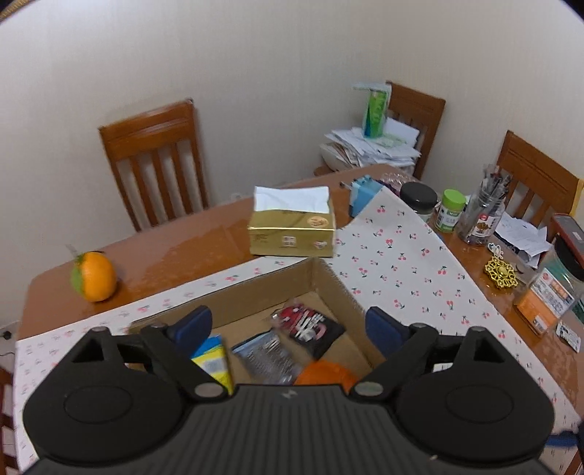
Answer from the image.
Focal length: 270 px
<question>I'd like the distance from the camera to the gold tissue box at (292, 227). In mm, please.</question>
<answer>Depth: 401 mm.</answer>
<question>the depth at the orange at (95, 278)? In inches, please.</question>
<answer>About 13.3 in.</answer>
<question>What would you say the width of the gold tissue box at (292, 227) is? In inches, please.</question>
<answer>It's about 5.2 in across.</answer>
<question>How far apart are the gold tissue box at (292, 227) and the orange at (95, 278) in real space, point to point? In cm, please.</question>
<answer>31.8 cm</answer>
